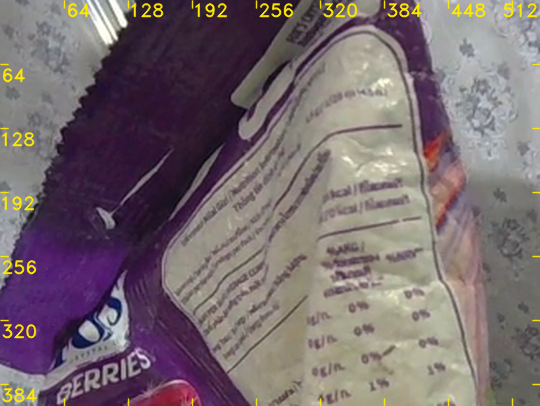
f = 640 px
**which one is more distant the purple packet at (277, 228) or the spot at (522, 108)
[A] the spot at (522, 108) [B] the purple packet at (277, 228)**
A

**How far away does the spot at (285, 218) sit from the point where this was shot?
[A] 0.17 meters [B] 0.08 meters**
B

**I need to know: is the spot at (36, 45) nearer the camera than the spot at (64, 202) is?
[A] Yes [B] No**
B

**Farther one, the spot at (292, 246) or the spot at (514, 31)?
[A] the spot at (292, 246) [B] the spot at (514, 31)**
B

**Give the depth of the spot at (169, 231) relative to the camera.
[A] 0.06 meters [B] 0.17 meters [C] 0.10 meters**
C

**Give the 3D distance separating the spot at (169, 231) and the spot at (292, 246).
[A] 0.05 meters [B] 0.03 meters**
B

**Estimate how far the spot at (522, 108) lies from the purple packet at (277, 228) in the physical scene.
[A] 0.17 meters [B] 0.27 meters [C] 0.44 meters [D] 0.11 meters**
C

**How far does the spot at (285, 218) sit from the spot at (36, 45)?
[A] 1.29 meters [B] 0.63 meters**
B

